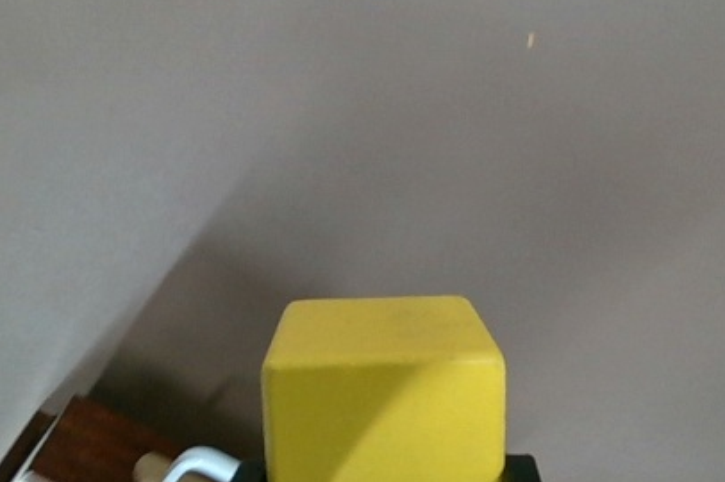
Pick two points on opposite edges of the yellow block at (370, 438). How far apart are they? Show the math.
Actual span ≈ 4.8 cm
Edges: (266, 442), (503, 434)
Span in the image = √((503 − 266)² + (442 − 434)²) = 237 px
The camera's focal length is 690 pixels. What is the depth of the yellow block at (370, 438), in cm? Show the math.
Distance from the camera = focal length × actual span / span in the image = 690 × 4.8 / 237 = 14.0 cm
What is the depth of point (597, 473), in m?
0.688
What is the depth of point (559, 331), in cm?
60.9
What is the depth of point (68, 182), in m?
0.523
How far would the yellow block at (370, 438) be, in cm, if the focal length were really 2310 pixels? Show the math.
Distance from the camera = focal length × actual span / span in the image = 2310 × 4.8 / 237 = 46.8 cm
